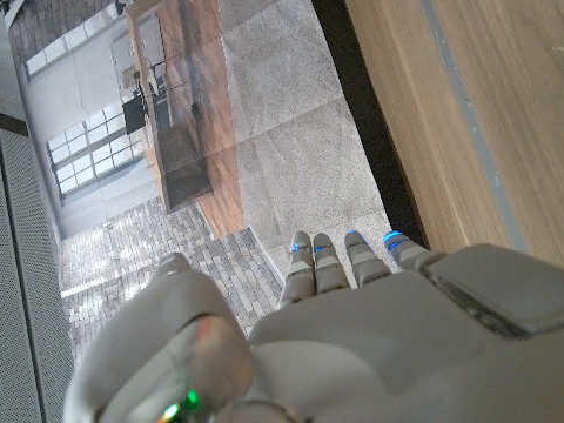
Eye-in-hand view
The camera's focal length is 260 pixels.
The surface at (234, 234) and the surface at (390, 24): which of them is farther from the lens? surface at (234, 234)
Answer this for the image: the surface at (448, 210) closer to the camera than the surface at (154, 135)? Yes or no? Yes
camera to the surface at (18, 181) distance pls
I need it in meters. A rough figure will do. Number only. 1.14
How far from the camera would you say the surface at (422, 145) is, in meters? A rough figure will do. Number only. 0.40
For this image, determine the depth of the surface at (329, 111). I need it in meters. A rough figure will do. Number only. 0.52
